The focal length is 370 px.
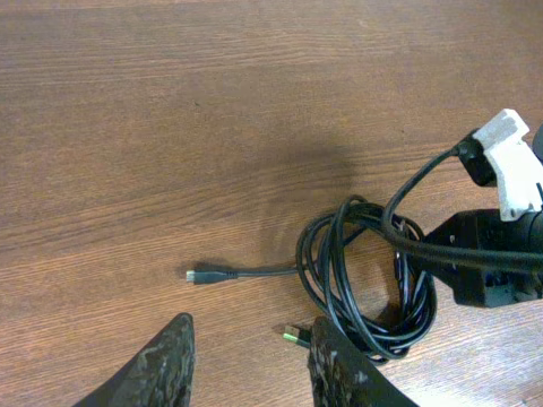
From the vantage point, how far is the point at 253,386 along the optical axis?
0.976 ft

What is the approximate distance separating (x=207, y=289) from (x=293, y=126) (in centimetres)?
19.8

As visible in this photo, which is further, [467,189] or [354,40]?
[354,40]

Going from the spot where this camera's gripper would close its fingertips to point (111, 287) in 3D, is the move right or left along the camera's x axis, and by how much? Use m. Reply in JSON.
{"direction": "left", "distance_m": 0.130}

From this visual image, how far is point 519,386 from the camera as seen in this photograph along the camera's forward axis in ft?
1.134

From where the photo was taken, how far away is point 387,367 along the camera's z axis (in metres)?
0.327

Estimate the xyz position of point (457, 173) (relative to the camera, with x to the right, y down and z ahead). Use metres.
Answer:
(0.213, -0.034, 0.426)

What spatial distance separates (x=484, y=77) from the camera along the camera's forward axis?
0.500 m

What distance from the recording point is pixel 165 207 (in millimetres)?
339

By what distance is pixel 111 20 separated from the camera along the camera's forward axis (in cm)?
40.8

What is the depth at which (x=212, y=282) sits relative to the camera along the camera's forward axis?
31.9 cm

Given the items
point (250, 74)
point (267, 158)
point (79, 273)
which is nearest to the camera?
point (79, 273)

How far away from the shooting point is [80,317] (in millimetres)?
289

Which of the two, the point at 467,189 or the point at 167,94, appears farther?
the point at 467,189

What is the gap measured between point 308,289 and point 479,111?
13.29 inches

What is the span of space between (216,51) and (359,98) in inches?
6.93

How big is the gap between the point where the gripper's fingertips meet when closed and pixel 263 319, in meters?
0.234

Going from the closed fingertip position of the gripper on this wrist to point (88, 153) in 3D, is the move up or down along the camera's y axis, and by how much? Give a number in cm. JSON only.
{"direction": "up", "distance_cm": 8.2}

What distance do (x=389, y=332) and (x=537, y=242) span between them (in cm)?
13.4

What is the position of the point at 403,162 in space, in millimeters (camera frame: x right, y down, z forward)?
(148, -46, 417)

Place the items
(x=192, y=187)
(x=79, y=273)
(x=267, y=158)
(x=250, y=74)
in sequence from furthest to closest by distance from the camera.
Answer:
(x=250, y=74) → (x=267, y=158) → (x=192, y=187) → (x=79, y=273)

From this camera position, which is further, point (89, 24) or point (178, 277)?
point (89, 24)

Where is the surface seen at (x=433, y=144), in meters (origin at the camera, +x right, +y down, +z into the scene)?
(0.190, -0.070, 0.436)

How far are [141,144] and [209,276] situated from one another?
14.8 centimetres

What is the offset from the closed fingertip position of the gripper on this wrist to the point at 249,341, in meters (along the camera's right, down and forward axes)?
(-0.015, 0.083, 0.215)

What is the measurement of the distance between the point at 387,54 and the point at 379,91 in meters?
0.064

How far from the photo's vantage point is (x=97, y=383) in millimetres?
275
